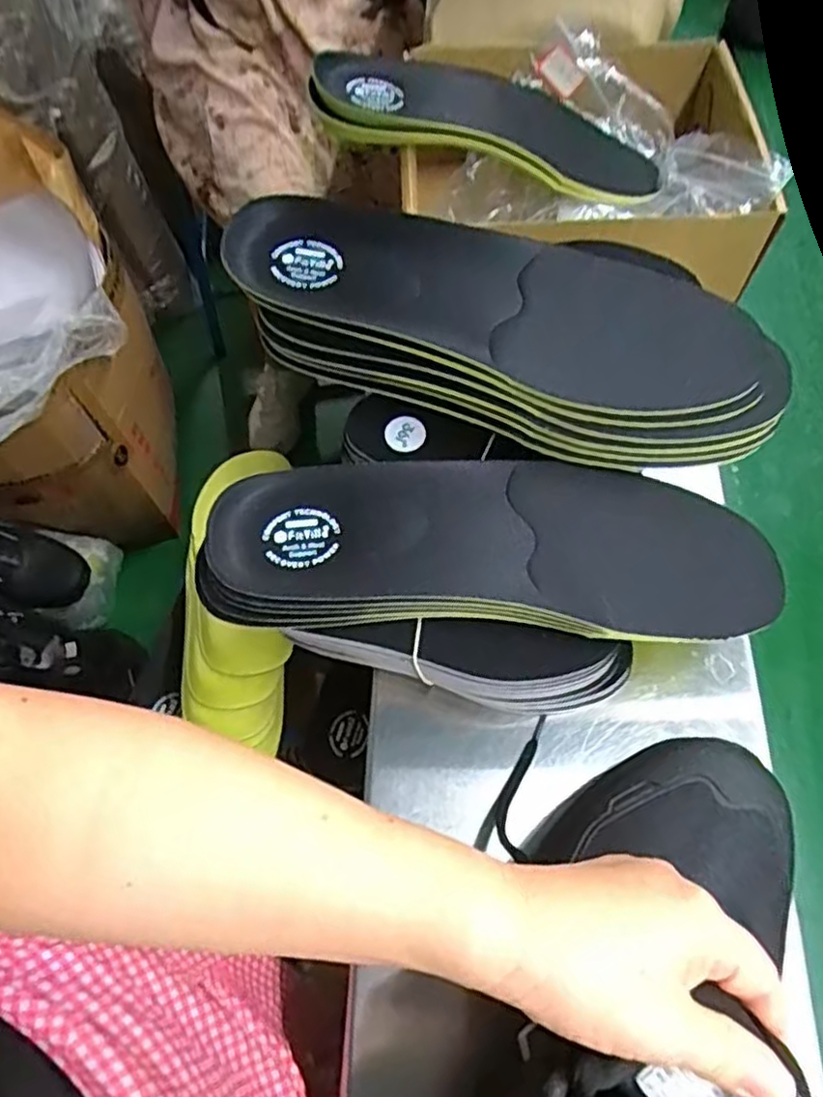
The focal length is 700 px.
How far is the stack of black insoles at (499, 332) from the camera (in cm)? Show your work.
Endpoints: (221, 251), (780, 390)
Physical size ~ 33.7 cm
Size in pixels = sqrt((780 - 221)**2 + (390 - 251)**2) = 576 px
Depth = focal length * physical size / size in pixels = 700 * 33.7 / 576 = 41.0 cm
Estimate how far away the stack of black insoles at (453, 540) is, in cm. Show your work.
Endpoints: (203, 543), (780, 562)
Physical size ~ 31.8 cm
Size in pixels = sqrt((780 - 203)**2 + (562 - 543)**2) = 577 px
Depth = focal length * physical size / size in pixels = 700 * 31.8 / 577 = 38.6 cm
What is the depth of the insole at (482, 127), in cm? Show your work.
Endpoints: (308, 80), (656, 166)
Physical size ~ 26.3 cm
Size in pixels = sqrt((656 - 308)**2 + (166 - 80)**2) = 358 px
Depth = focal length * physical size / size in pixels = 700 * 26.3 / 358 = 51.4 cm
